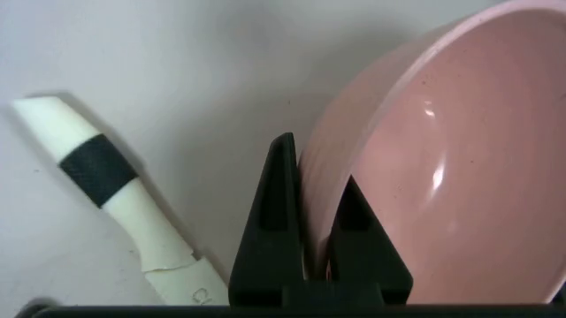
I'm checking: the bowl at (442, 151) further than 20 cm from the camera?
No
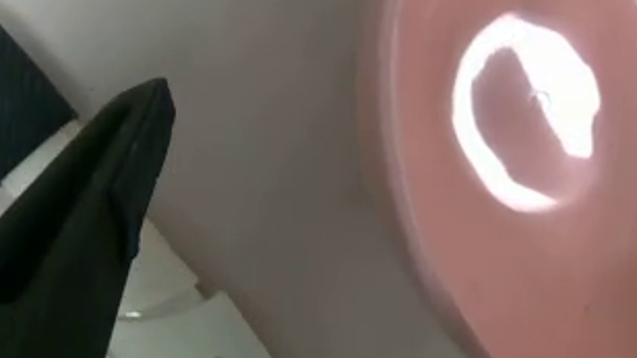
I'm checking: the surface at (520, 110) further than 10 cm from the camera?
Yes
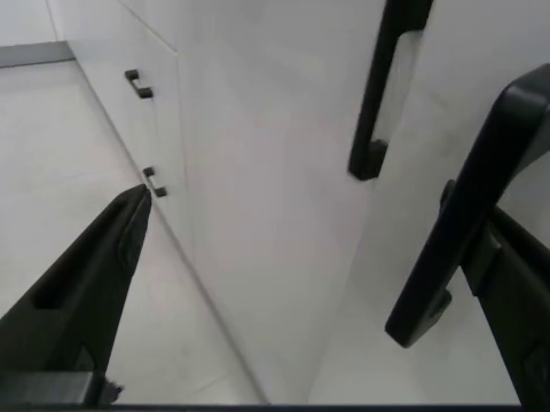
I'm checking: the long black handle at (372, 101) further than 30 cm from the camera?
No
